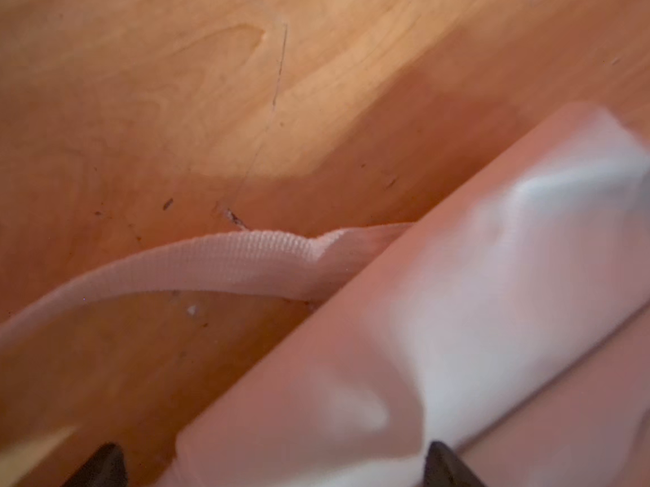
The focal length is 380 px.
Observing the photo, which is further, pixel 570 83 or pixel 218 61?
pixel 570 83

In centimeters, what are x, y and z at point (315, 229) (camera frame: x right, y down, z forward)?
(-0.4, -0.4, 12.5)

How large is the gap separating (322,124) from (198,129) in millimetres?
40

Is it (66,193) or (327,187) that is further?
(327,187)

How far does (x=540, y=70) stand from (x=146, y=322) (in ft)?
0.55

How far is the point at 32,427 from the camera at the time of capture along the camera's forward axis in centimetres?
9.3

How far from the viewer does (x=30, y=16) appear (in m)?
0.09

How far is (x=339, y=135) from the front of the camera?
12.6 centimetres

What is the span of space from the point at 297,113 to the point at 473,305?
7.5 centimetres

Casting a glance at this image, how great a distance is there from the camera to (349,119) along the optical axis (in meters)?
0.13

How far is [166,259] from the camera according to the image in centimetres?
10.5

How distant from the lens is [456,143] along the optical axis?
0.15 metres

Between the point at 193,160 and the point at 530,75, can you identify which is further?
the point at 530,75

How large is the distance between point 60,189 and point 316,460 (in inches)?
3.75

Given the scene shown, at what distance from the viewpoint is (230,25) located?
110 millimetres

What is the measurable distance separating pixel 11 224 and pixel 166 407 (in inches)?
2.54

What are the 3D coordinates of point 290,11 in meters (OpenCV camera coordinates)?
(-0.012, -0.067, 0.117)

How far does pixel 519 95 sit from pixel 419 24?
0.160ft

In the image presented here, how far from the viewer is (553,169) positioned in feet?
0.40

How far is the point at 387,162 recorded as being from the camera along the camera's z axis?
0.440 feet

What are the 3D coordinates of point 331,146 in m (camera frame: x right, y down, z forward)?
(0.001, -0.030, 0.125)
